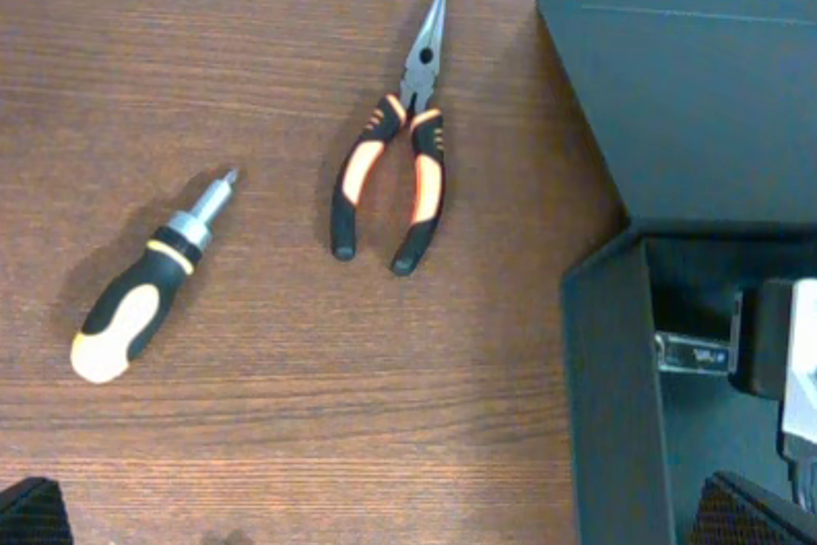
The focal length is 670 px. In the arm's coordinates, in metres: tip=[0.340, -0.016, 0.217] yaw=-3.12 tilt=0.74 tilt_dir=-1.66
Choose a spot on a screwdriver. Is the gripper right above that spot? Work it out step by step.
Screwdriver: pixel (124, 318)
Going straight down, the gripper lands at: (331, 479)
Error right in the picture ≈ -0.093 m
Error up in the picture ≈ 0.067 m
Picture right, in the arm's axes = (cos(yaw), sin(yaw)) = (cos(-3.12), sin(-3.12)) = (-1.000, -0.022)
Picture up, in the arm's axes = (-sin(yaw), cos(yaw)) = (0.022, -1.000)
Move = error right × picture right + error up × picture up = -0.093 × (-1.000, -0.022) + 0.067 × (0.022, -1.000) = (0.094, -0.065) m
Target = tip + move = (0.340, -0.016) + (0.094, -0.065) = (0.434, -0.081) m
Length of the move = √(0.094² + (-0.065)²) = 0.114 m
Lined up (within 0.02 m)? 0.114 ≥ 0.02, so no
